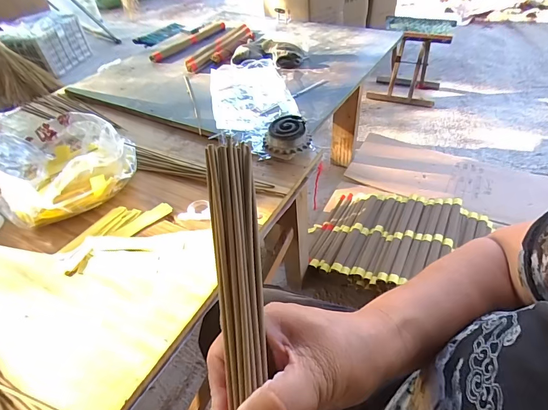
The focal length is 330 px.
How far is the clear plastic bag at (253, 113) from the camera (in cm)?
74.3
